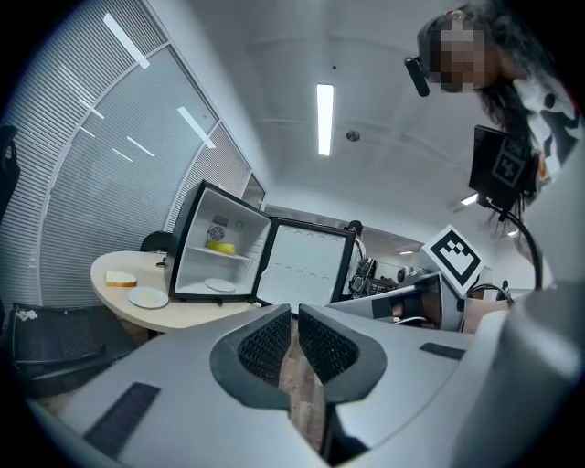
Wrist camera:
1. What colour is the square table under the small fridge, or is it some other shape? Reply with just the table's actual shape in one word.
Round
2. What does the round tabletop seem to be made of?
It seems to be made of light-coloured wood or a wood-look laminate.
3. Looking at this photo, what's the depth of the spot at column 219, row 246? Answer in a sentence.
The camera is 0.62 meters from the spot at column 219, row 246.
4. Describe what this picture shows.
A wide-angle view past a gripper's dark jaws shows a small open fridge on a round table beside a plate and what looks like bread, with a person at the upper right.
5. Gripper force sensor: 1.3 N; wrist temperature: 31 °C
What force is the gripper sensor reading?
1.3 N
